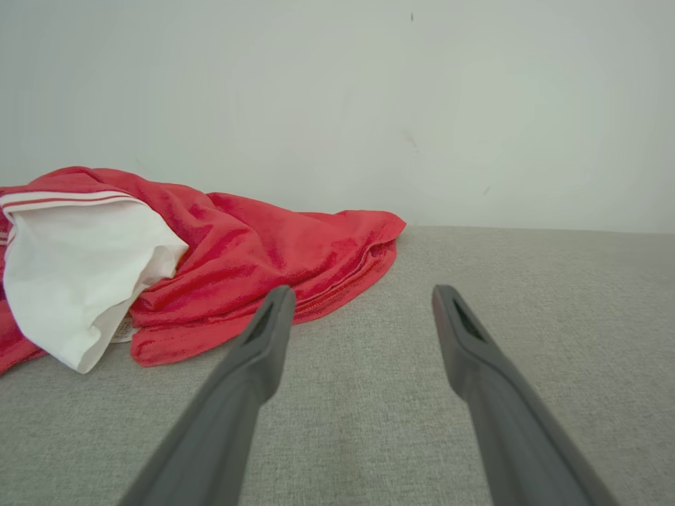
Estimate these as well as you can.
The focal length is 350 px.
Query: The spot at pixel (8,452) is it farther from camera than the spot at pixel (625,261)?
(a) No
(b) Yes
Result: a
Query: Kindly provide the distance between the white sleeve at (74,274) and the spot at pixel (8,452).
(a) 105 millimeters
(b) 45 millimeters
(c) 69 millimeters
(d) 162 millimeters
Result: a
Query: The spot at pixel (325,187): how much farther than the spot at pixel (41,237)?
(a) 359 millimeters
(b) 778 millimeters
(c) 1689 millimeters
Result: a
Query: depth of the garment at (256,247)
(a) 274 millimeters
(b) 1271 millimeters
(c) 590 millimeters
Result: a
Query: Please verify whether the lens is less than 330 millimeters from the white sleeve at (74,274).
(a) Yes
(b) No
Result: a
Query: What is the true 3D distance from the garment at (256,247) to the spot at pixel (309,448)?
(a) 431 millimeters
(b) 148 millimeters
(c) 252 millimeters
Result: b
